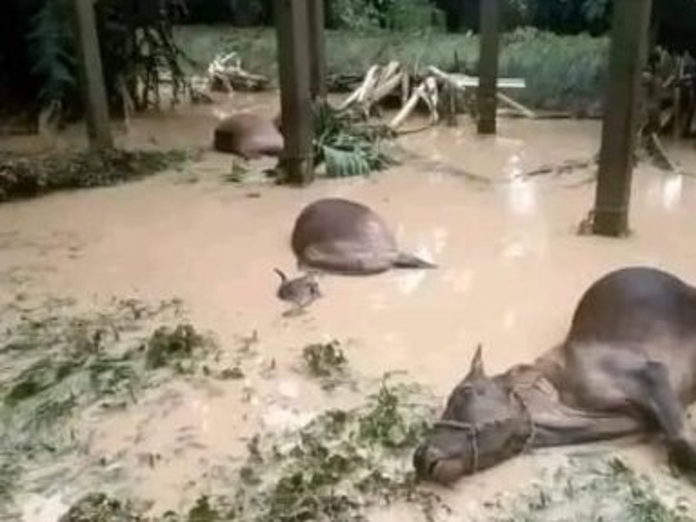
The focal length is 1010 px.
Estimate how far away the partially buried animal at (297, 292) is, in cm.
549.6
